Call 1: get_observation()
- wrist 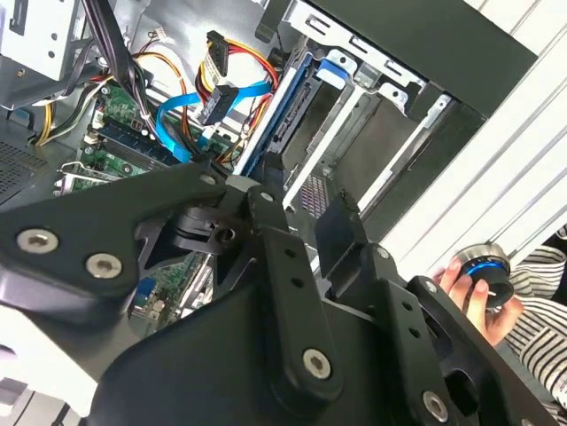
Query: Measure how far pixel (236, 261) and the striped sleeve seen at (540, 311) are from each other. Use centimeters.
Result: 79.3
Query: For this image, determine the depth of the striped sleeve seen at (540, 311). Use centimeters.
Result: 67.9
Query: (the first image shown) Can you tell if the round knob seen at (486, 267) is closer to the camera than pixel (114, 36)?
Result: No
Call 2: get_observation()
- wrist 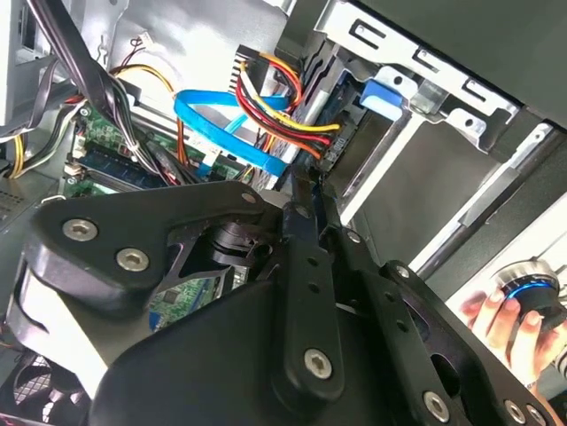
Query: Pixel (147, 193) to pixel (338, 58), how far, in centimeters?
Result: 11.5
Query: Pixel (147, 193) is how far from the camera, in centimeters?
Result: 8.9
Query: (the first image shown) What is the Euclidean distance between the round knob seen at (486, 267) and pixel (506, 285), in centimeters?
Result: 2.8
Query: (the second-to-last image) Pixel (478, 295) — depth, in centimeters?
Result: 40.7
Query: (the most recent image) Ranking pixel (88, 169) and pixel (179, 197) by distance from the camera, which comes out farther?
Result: pixel (88, 169)
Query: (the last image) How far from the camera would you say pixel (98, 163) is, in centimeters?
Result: 29.1
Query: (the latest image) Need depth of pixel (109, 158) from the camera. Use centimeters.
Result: 30.1
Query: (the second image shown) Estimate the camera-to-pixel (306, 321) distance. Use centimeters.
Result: 7.0
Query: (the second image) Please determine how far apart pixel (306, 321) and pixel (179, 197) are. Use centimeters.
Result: 4.8
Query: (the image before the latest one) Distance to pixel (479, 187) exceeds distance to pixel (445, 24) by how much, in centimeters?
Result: 23.7
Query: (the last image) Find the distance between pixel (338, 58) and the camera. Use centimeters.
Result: 16.1
